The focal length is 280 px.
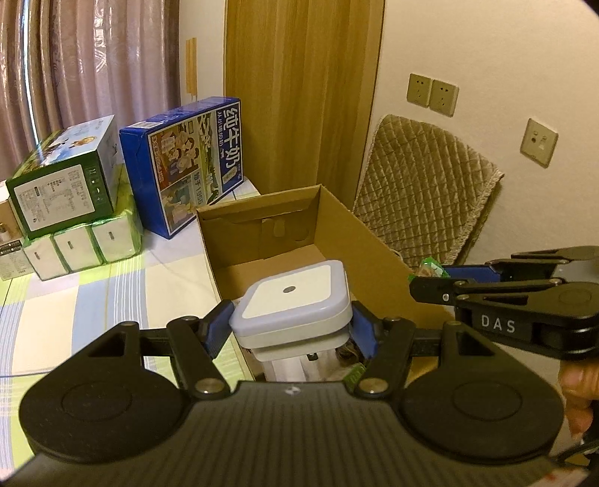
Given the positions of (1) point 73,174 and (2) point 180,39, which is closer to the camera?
(1) point 73,174

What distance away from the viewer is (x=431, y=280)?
17.5 centimetres

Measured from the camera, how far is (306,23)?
22.86 inches

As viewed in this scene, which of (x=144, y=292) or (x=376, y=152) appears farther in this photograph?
(x=376, y=152)

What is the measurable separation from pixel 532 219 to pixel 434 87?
440 millimetres

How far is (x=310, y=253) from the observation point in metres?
0.52

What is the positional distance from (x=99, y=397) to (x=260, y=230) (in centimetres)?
41.9

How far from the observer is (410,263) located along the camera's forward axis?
2.567ft

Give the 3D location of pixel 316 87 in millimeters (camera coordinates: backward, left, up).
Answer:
(-720, -67, 431)

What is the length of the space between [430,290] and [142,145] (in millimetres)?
465

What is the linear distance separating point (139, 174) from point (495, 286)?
21.16 inches

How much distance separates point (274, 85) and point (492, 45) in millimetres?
586

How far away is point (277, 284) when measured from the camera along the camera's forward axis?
6.03 inches

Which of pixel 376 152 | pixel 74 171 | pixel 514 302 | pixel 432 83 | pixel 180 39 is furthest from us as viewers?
pixel 180 39

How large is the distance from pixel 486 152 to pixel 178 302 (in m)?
0.76

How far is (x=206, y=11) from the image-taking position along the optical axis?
0.59 meters

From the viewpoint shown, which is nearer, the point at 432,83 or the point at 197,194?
the point at 197,194

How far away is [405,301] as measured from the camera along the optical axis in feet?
1.09

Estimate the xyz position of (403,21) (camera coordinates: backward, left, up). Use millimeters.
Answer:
(-607, -335, 656)

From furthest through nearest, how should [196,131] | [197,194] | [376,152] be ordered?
[376,152] → [197,194] → [196,131]

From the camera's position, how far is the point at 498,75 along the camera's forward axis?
44.9cm

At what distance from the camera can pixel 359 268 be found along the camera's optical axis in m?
0.42

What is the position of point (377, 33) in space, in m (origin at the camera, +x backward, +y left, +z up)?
(-0.686, -0.269, 0.652)
